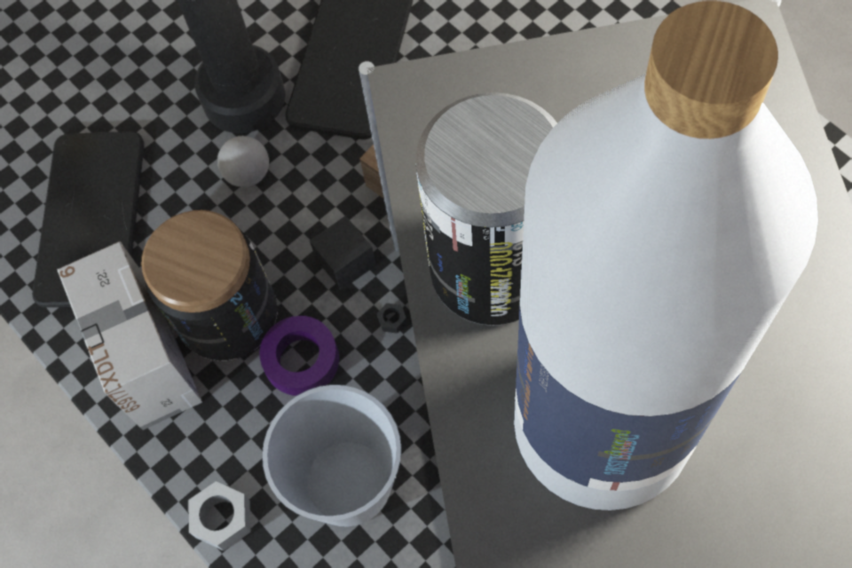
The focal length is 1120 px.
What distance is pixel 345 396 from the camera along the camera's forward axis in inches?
29.13

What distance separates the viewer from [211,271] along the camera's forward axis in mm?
748

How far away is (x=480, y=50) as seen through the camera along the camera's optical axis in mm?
647

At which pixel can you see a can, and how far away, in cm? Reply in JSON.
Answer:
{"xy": [478, 201], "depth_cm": 47.0}

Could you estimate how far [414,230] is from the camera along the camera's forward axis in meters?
0.603

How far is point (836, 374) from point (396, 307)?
35.9 centimetres

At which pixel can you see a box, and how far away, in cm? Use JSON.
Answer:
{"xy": [128, 337], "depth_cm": 75.2}

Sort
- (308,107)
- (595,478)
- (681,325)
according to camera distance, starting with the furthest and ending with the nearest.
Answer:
(308,107) → (595,478) → (681,325)

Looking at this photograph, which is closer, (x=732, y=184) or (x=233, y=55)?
(x=732, y=184)

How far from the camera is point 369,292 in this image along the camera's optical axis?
852mm

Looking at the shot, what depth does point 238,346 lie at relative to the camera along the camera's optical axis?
81.2cm

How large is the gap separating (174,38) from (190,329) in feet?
1.005

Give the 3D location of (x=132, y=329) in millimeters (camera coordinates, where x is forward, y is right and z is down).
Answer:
(755, -197, 31)

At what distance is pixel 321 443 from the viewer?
790 mm

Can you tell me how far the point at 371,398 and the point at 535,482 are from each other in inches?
8.11

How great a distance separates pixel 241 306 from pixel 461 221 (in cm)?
33.0

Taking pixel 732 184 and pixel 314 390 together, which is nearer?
pixel 732 184

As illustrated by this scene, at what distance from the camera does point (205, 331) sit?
775 millimetres

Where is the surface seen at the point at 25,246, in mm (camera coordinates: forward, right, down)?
(885, -316, -30)
